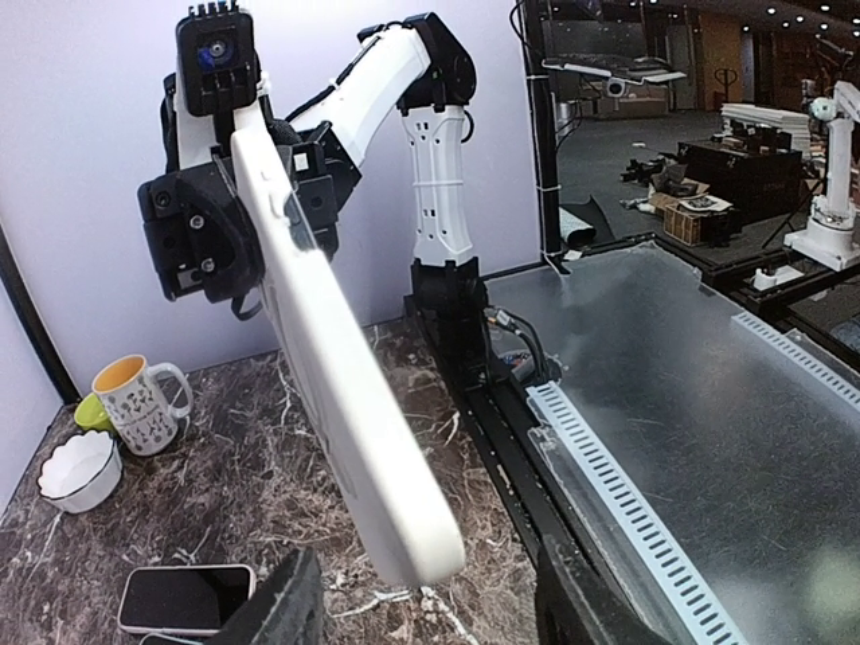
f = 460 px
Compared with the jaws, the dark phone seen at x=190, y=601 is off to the left.
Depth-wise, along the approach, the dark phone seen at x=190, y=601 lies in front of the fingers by 145 mm.
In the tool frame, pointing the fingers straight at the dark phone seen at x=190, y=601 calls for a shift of 220 mm to the left and 292 mm down.
